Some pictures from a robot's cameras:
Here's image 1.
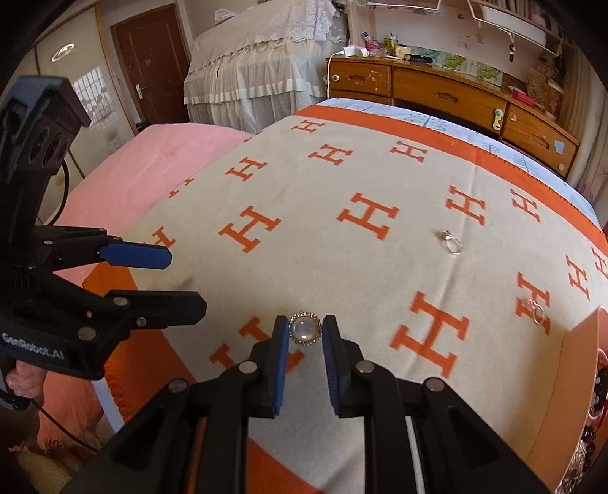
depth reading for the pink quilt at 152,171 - 664 mm
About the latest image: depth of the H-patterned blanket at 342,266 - 169 mm
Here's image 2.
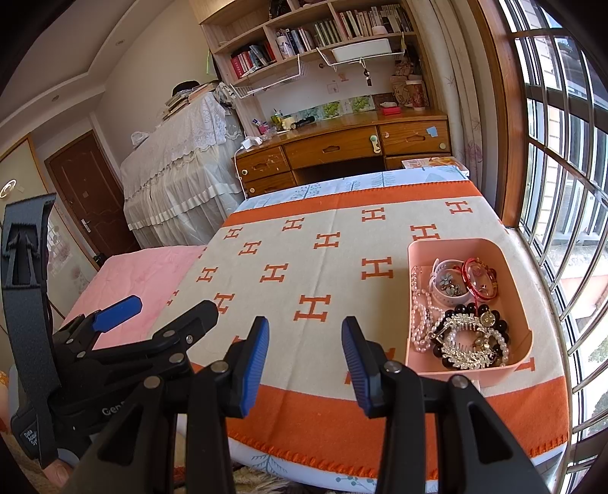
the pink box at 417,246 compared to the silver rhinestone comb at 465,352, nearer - the silver rhinestone comb
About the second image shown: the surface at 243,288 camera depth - 395 mm
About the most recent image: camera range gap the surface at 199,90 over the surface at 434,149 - 271 mm
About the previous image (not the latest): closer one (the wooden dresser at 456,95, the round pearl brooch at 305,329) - the round pearl brooch
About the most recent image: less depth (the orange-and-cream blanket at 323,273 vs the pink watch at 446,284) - the pink watch
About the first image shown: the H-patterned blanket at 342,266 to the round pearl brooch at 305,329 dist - 59 mm
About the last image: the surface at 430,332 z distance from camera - 207 mm
